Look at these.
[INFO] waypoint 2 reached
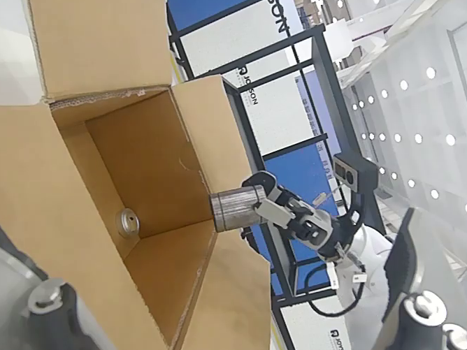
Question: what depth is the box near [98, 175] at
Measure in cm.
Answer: 52.6 cm

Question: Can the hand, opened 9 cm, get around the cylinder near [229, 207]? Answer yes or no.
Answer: Yes

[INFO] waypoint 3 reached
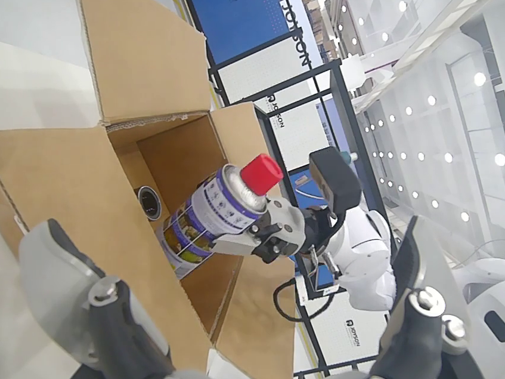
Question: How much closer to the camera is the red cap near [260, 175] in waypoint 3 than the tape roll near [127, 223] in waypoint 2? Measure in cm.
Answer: 28.2 cm

